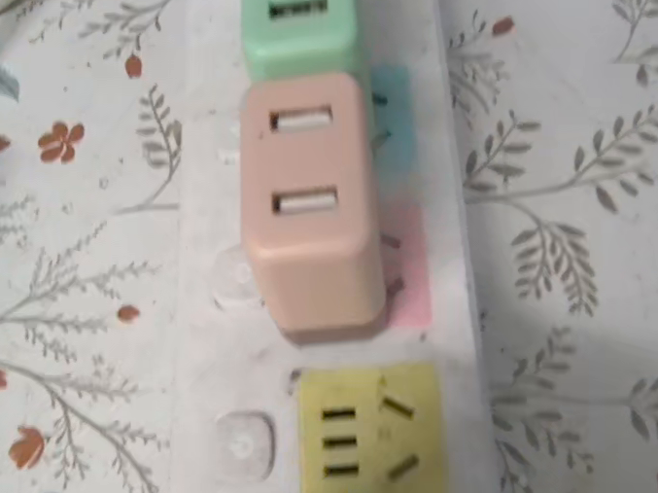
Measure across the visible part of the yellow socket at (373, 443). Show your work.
True size ≈ 3.4 cm
Opposite edges: (301, 450), (444, 438)
Size in pixels = sqrt((444 - 301)^2 + (450 - 438)^2) = 144 px
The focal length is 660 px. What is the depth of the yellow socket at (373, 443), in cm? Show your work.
Distance from the camera = focal length * true size / size in pixels = 660 * 3.4 / 144 = 15.6 cm
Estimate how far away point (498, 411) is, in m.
0.18
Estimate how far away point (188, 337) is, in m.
0.17
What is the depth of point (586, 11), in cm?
22.3
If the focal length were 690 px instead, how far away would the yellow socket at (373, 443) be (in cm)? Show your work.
Distance from the camera = focal length * true size / size in pixels = 690 * 3.4 / 144 = 16.3 cm
